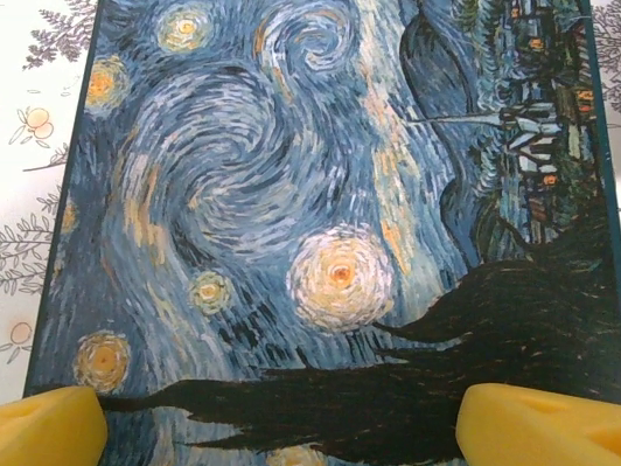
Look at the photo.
The camera sees the surface at (23,440) at a depth of 6.8cm.
The estimated distance from the surface at (23,440) to the surface at (16,214) is 14.8cm.
Depth comparison of the surface at (86,423) and the surface at (16,214): the farther is the surface at (16,214).
The surface at (34,303) has a depth from the camera of 17.6cm.
Between the surface at (501,422) and the surface at (69,61), the one that comes first in depth is the surface at (501,422).
Seen from the camera, the surface at (36,14) lies at a depth of 21.3cm.
